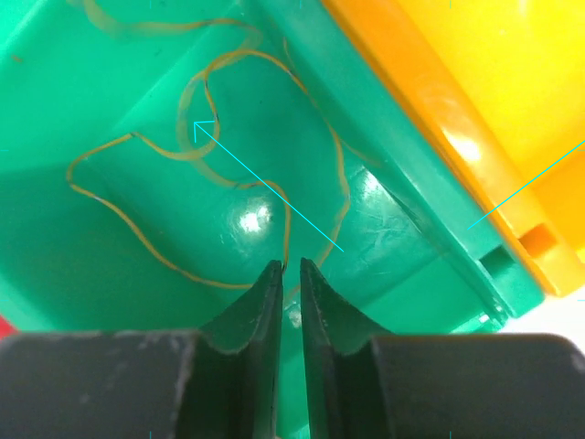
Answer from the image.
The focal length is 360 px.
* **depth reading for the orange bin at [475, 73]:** 14 cm
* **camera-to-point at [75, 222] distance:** 15 cm
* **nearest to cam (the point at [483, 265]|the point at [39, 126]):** the point at [483, 265]
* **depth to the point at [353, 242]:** 17 cm
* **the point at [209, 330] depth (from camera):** 8 cm
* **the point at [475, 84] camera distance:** 14 cm
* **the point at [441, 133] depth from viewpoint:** 8 cm
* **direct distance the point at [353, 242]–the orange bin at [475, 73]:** 9 cm
